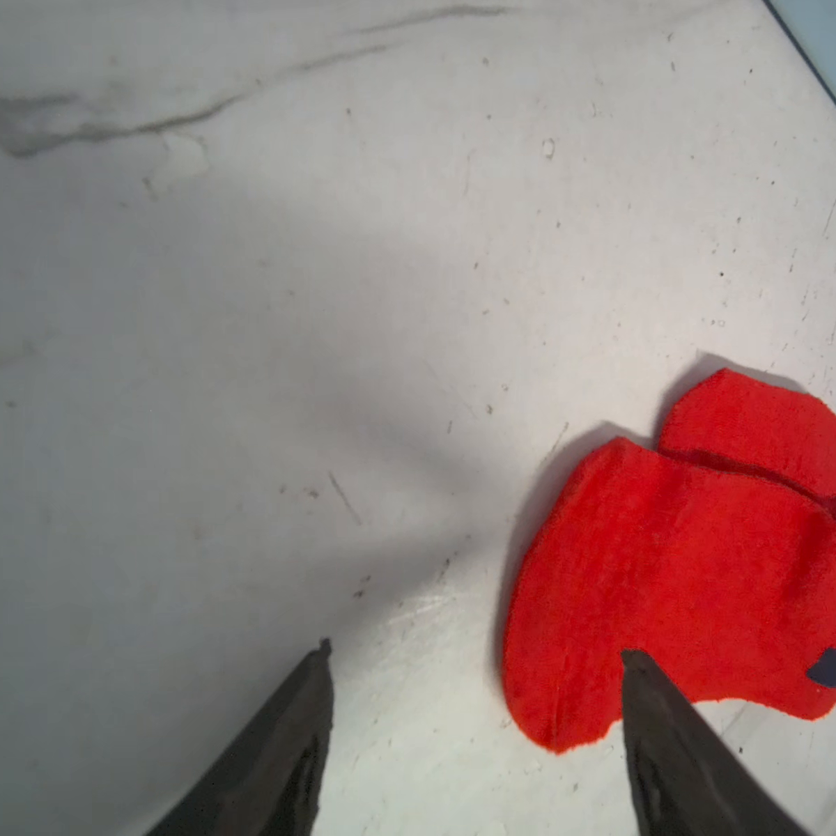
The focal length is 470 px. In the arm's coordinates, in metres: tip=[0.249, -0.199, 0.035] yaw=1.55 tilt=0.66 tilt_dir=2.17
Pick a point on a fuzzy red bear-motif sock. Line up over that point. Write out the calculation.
Fuzzy red bear-motif sock: at (681, 561)
Where the gripper would land: (441, 633)
Offset right in the image ≈ 0.076 m
Offset up in the image ≈ 0.003 m
Image right, in the arm's axes = (cos(yaw), sin(yaw)) = (cos(1.55), sin(1.55)) = (0.021, 1.000)
Image up, in the arm's axes = (-sin(yaw), cos(yaw)) = (-1.000, 0.021)
Move = offset right × image right + offset up × image up = 0.076 × (0.021, 1.000) + 0.003 × (-1.000, 0.021) = (-0.001, 0.076) m
New position = tip + move = (0.249, -0.199) + (-0.001, 0.076) = (0.248, -0.123) m
Distance to move = √((-0.001)² + 0.076²) = 0.076 m
Lined up already (within 0.02 m)? 0.076 ≥ 0.02, so no
